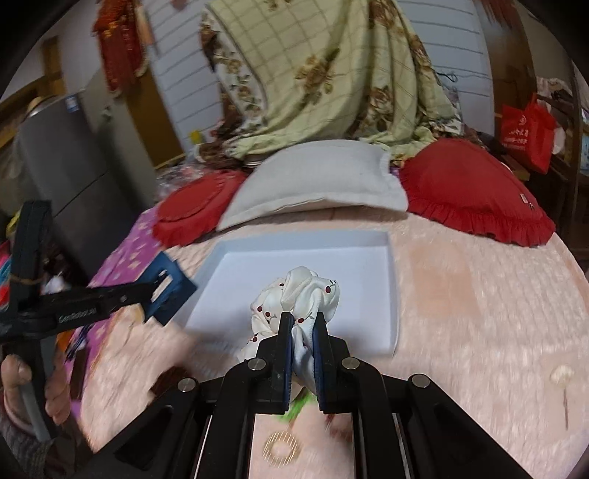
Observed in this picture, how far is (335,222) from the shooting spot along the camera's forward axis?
0.46 m

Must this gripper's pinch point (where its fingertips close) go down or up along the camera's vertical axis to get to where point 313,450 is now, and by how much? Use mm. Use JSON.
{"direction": "down", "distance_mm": 166}

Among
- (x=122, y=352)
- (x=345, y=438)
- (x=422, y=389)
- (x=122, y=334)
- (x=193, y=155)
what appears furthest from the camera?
(x=193, y=155)

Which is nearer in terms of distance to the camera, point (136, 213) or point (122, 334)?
point (122, 334)

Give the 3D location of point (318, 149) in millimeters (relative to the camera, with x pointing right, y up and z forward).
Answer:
(51, 264, 486)

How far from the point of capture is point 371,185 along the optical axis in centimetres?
38.8

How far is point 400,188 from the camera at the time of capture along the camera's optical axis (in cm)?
38.3

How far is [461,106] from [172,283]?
1.27 m

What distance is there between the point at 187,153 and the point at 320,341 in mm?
1463

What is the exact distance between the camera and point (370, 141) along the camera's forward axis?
0.80 meters

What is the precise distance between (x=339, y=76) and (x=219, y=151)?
611mm

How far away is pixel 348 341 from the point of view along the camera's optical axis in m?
0.27

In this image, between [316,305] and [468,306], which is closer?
[316,305]

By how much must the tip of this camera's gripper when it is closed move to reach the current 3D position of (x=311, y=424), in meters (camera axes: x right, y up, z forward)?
(0.016, -0.145, 0.076)

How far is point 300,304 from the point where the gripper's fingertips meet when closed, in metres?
0.01

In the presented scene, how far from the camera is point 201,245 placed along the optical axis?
52.8 cm

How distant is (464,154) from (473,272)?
0.30 metres

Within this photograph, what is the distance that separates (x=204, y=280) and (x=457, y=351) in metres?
0.43

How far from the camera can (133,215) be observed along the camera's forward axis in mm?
1378

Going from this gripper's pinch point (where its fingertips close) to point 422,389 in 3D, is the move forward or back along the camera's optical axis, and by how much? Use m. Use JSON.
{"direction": "back", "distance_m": 0.073}

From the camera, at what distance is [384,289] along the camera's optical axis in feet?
1.01

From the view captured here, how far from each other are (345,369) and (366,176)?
0.40m

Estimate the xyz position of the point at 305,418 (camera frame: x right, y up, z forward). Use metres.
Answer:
(0.010, -0.177, 0.212)

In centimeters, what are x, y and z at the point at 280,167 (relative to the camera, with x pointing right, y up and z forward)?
(-3.6, 21.5, 48.7)

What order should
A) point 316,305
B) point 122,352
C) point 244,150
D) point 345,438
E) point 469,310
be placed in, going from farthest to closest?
point 244,150 → point 122,352 → point 469,310 → point 345,438 → point 316,305

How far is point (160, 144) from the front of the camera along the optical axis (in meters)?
1.14

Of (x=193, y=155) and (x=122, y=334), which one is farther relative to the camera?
(x=193, y=155)
